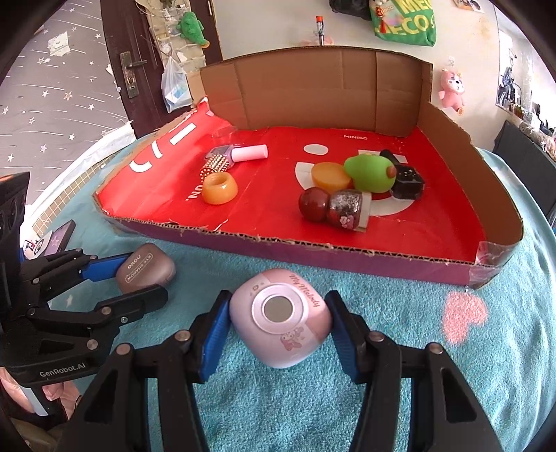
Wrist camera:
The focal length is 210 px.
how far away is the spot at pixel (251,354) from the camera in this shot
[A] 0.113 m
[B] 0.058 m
[A] 0.113 m
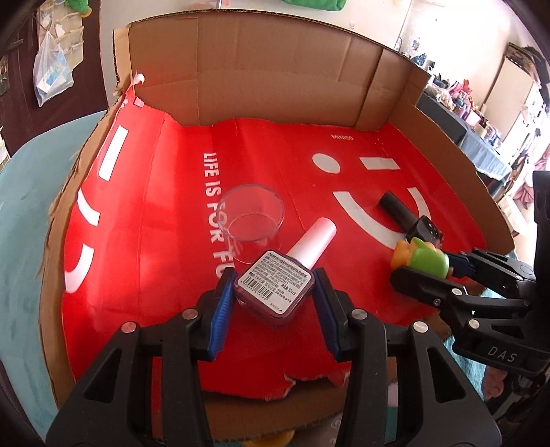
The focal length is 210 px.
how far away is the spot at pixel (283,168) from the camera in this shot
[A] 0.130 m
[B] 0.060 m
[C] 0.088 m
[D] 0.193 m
[D] 0.193 m
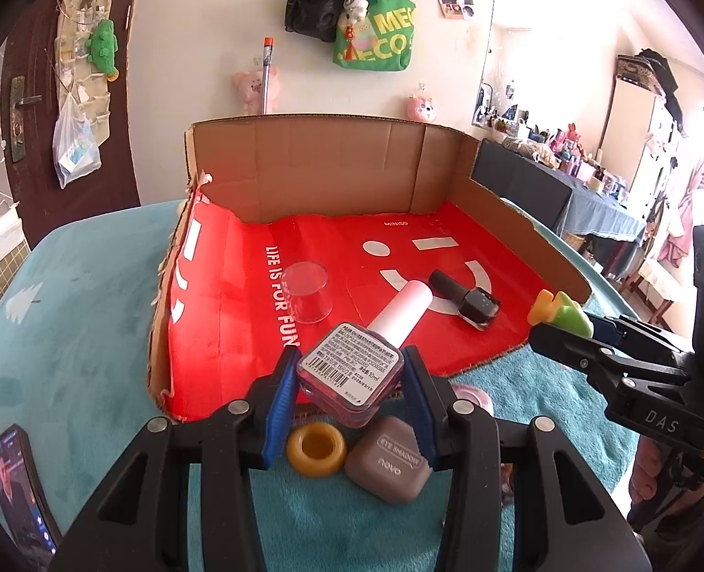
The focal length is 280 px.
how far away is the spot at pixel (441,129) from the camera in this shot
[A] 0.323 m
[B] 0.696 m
[A] 0.323 m
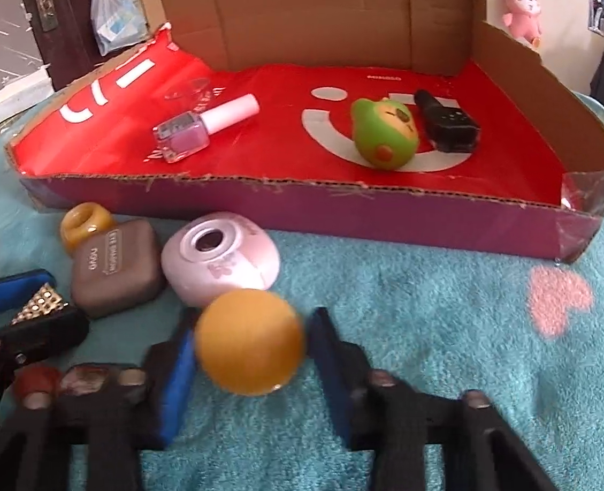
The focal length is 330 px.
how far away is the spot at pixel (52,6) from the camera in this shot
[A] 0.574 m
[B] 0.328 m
[A] 0.574 m
